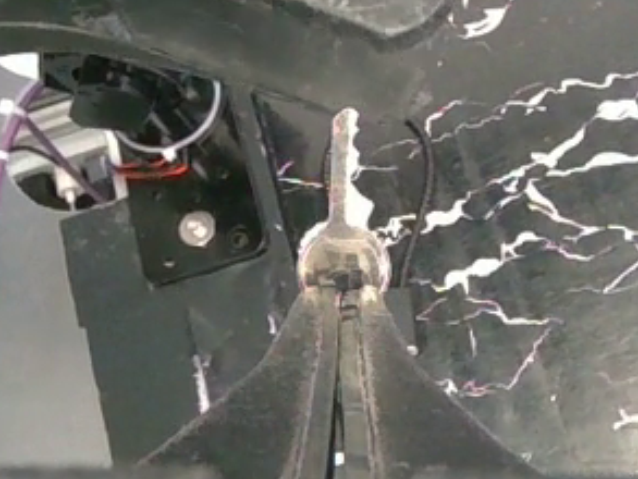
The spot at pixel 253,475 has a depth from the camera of 78 millimeters.
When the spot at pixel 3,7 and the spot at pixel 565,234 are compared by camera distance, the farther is the spot at pixel 565,234.
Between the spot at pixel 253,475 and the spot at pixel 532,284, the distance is 416 millimeters.
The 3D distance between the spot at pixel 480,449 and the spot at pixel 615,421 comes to 395 millimeters.
